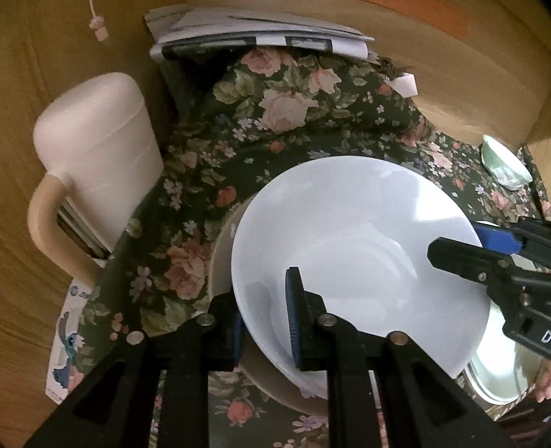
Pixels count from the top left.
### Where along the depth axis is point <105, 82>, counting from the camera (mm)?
around 92 millimeters

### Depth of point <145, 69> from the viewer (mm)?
around 186 millimeters

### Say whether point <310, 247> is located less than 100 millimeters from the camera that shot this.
no

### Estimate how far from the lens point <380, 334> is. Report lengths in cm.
around 12.4 centimeters

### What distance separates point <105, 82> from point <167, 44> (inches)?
around 3.7 inches

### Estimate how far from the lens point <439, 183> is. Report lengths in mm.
around 261 millimeters

